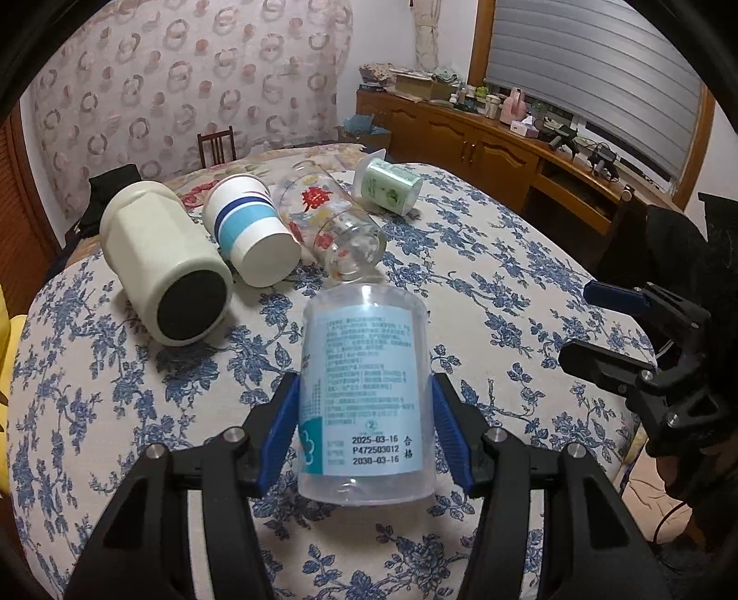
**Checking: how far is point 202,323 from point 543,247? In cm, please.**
36.8 cm.

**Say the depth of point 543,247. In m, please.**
0.301 m.

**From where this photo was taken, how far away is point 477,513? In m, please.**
0.117 m.

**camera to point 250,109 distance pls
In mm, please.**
1454 mm.

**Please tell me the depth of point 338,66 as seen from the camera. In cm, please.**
151.7 cm.

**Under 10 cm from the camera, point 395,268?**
Nope.

